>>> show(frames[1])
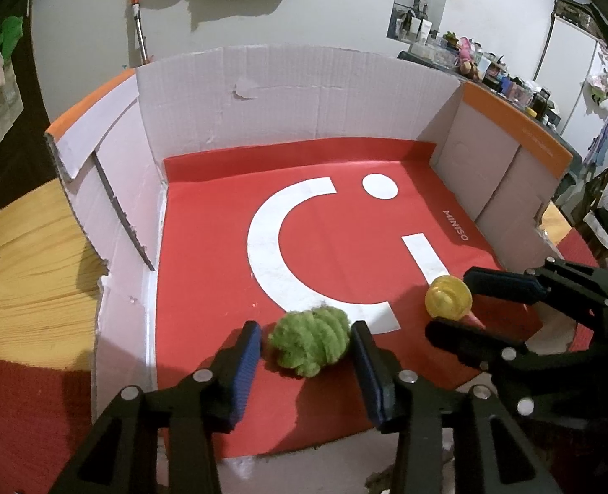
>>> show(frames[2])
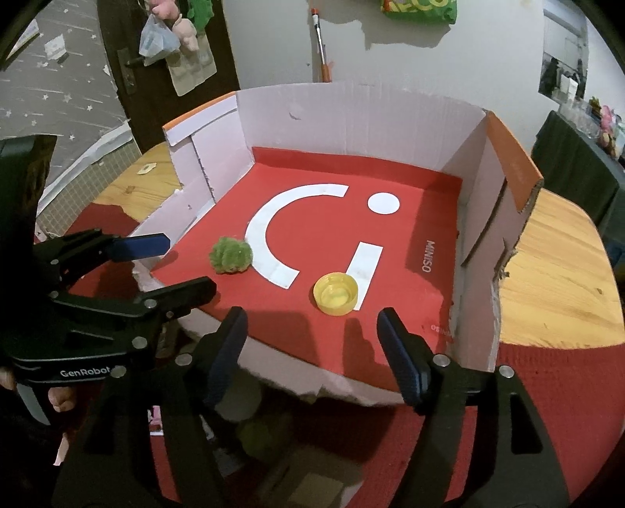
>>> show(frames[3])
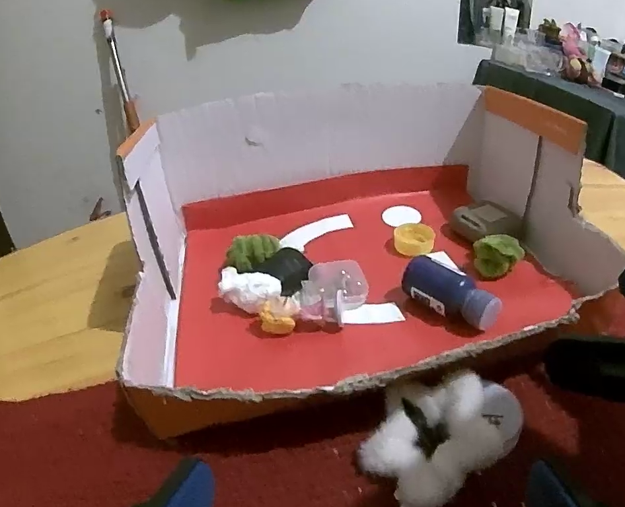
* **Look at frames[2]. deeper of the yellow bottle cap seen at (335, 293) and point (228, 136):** Point (228, 136)
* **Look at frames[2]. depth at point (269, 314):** 167 millimeters
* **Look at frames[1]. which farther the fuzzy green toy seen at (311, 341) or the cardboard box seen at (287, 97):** The cardboard box
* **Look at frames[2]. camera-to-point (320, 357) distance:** 141 millimeters
